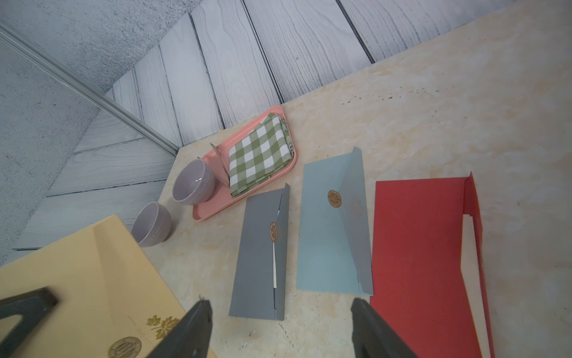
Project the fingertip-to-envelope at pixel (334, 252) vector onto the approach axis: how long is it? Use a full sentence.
Along the gripper's pointing direction, the envelope at pixel (334, 252) lies ahead of the fingertips by 17cm.

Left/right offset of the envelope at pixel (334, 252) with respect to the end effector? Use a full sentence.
To line the gripper up with the envelope at pixel (334, 252), it needs to move 8cm to the right.

